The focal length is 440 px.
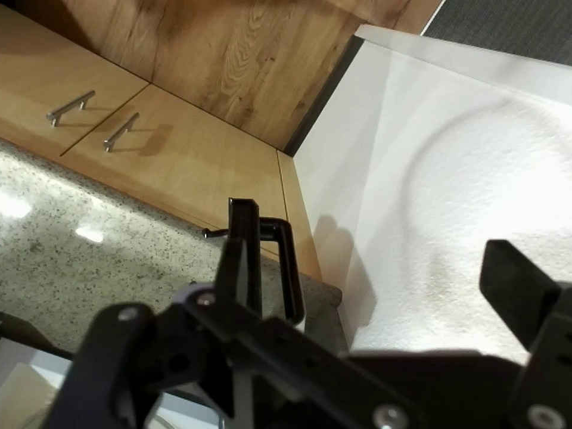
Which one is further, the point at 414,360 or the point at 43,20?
the point at 43,20

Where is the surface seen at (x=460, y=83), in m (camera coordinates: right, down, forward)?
(0.261, -0.196, 0.653)

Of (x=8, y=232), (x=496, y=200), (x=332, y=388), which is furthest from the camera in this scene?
(x=8, y=232)

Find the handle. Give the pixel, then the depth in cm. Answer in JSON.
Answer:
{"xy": [291, 280], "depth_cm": 44.6}

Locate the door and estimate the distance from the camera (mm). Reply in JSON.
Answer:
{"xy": [208, 163], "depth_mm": 973}

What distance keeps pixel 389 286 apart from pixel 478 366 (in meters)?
0.516

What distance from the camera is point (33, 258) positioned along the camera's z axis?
24.13 inches

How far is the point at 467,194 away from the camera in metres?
0.527

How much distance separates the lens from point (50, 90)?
2.779 feet

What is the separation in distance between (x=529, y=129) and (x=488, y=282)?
0.387 m

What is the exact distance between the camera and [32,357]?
63.7 centimetres

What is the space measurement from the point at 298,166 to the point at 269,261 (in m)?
0.702

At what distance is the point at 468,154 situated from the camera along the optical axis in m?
0.558

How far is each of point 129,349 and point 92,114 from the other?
2.841 feet

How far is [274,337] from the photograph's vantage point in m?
0.092

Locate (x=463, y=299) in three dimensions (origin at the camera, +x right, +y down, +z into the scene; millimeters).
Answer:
(186, 89, 458)

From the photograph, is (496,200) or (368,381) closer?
(368,381)

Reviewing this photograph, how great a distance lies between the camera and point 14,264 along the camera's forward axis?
2.022ft

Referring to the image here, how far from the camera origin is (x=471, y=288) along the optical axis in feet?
1.494
